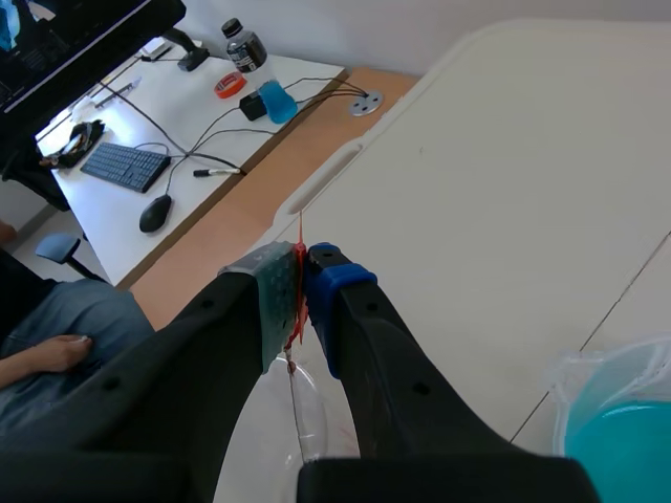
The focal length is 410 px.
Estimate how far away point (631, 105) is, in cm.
32.2
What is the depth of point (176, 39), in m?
1.352
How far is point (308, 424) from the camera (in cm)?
27.9
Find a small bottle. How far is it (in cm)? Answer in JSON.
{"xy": [245, 49], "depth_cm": 78.7}
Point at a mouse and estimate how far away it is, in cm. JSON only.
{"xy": [154, 215], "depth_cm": 87.1}
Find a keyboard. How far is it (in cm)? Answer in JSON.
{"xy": [131, 168], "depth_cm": 106.4}
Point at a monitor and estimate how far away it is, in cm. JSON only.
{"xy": [59, 44], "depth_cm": 100.5}
